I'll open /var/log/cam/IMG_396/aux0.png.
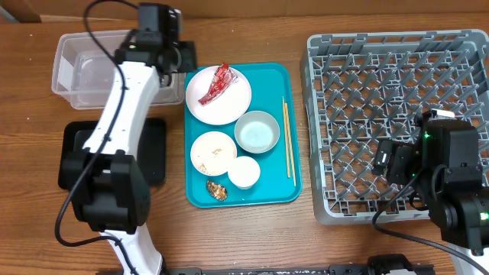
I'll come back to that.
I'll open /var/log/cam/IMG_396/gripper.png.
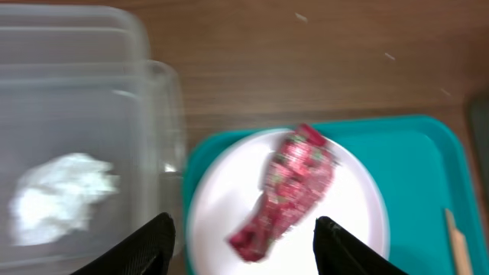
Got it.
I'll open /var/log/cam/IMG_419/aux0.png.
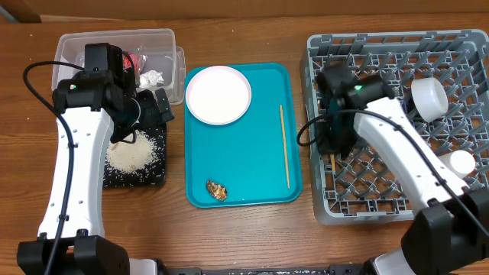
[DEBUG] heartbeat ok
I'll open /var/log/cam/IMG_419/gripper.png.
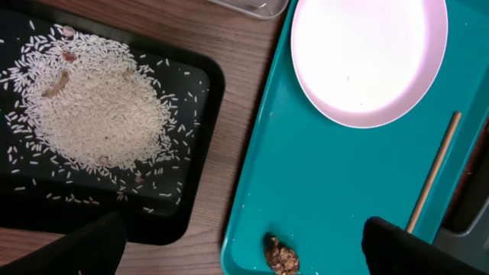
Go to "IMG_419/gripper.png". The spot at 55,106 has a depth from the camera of 0.228m.
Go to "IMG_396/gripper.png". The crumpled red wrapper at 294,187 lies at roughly 0.227m from the camera.
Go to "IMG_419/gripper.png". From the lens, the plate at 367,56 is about 0.282m away.
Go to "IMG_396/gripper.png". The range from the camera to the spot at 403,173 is 0.272m.
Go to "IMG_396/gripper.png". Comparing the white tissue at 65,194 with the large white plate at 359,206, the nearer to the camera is the white tissue.
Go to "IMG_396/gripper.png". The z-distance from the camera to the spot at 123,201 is 0.232m.
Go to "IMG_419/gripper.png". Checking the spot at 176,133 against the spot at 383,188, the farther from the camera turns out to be the spot at 383,188.
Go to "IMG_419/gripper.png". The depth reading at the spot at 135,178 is 0.259m.
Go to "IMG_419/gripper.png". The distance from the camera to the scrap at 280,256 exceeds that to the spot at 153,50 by 0.054m.
